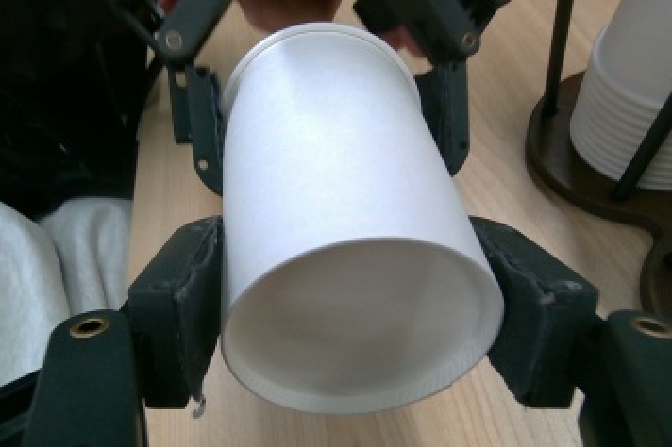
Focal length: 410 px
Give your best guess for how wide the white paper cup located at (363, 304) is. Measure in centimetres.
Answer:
4.9 cm
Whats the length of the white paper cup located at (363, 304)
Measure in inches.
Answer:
3.8 in
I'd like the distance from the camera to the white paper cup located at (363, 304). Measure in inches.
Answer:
3.0 in
